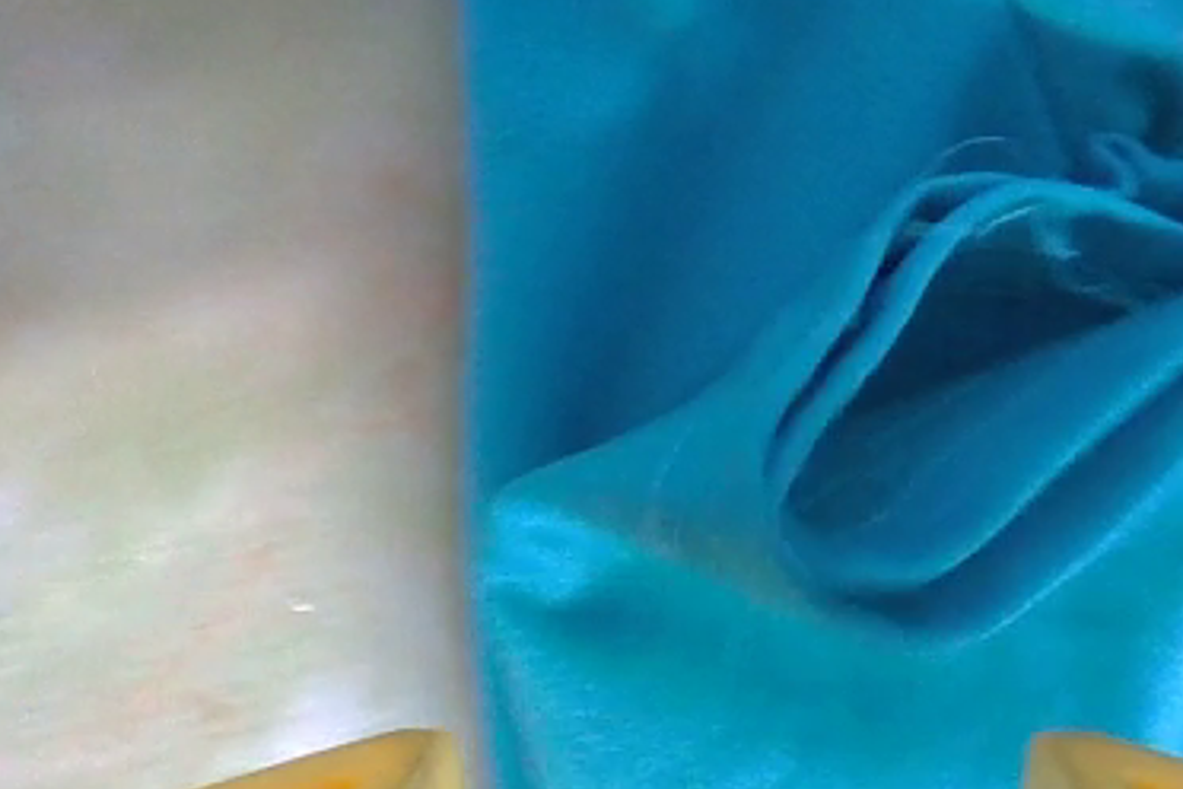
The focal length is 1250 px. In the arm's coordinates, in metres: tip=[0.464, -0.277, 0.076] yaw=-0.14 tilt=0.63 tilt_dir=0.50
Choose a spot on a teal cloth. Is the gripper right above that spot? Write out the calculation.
Teal cloth: at (1076, 77)
Where the gripper would land: (529, 544)
Gap right in the picture ≈ 0.081 m
Gap up in the picture ≈ 0.052 m
Picture right, in the arm's axes = (cos(yaw), sin(yaw)) = (cos(-0.14), sin(-0.14)) = (0.990, -0.140)
Picture up, in the arm's axes = (-sin(yaw), cos(yaw)) = (0.140, 0.990)
Move = gap right · picture right + gap up · picture up = 0.081 · (0.990, -0.140) + 0.052 · (0.140, 0.990) = (0.087, 0.040) m
New position = tip + move = (0.464, -0.277) + (0.087, 0.040) = (0.551, -0.237) m
Distance to move = √(0.087² + 0.040²) = 0.096 m
Lined up (within 0.02 m)? 0.096 ≥ 0.02, so no
